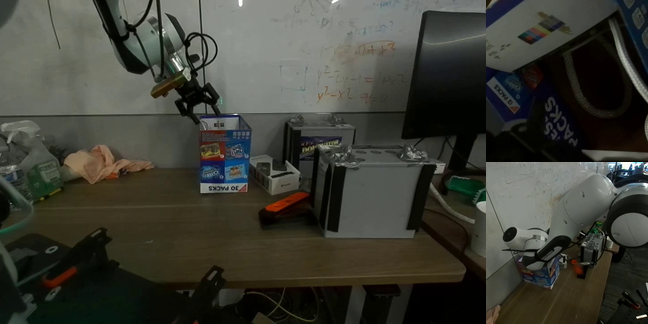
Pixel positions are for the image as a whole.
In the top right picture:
The point at column 611, row 0 from the point at column 572, row 85, distance, in cm? Answer: 21.3
distance camera the point at column 561, row 16
I need it in cm. Answer: 18.2
What's the depth of the point at column 549, row 4 in this frame, in cm? Answer: 17.2
Hey, which is nearer the camera, the point at column 572, row 85 or the point at column 523, row 34? Answer: point at column 523, row 34
Tell me the distance between the camera and the point at column 640, row 149. I need it in cm. Answer: 31.5
Which of the point at column 611, row 0 and the point at column 607, row 124 is the camera farther from? Answer: point at column 607, row 124
Between the point at column 640, row 149 and the point at column 561, row 16, how far is it, in cm? Answer: 21.5
